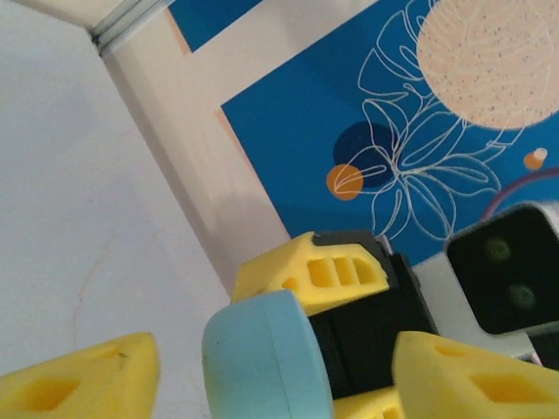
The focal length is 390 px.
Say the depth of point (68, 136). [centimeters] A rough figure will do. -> Point (68, 136) sits about 50 cm away.
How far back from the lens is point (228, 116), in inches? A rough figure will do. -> The camera is 27 in from point (228, 116).
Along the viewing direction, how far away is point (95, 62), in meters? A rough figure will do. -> Its depth is about 0.64 m.
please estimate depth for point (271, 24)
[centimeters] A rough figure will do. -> Roughly 65 cm.
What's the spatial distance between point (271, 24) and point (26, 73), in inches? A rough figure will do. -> Roughly 15 in in a straight line.
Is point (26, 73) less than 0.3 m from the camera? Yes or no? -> No
